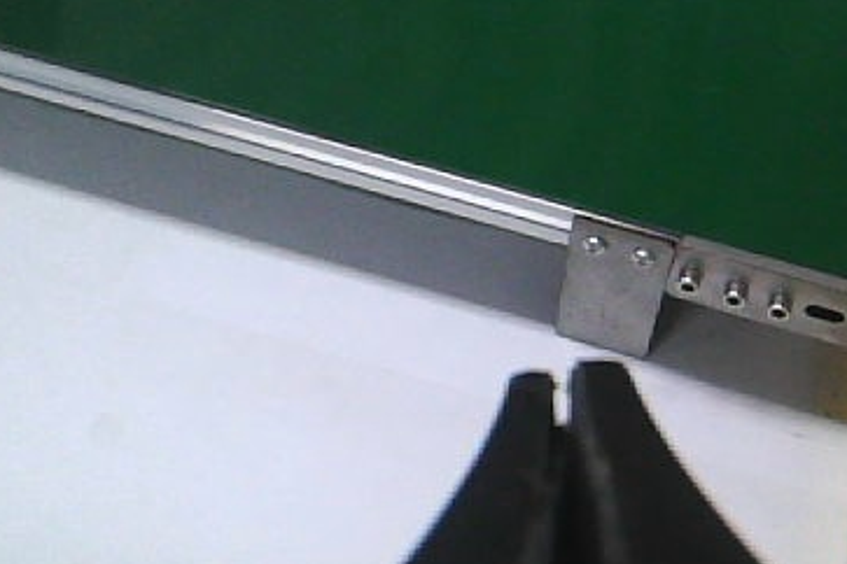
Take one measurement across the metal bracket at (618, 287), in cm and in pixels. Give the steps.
Actual span ≈ 3.3 cm
Edges: (564, 274), (662, 298)
Span in the image = √((662 - 564)² + (298 - 274)²) = 101 px
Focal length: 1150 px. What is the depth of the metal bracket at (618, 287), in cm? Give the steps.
Distance = focal length × actual span / span in the image = 1150 × 3.3 / 101 = 37.6 cm
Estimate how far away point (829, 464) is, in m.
0.381
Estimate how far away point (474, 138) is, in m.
0.368
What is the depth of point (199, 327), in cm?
39.6
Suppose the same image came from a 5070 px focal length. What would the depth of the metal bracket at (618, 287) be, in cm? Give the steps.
Distance = focal length × actual span / span in the image = 5070 × 3.3 / 101 = 165.7 cm
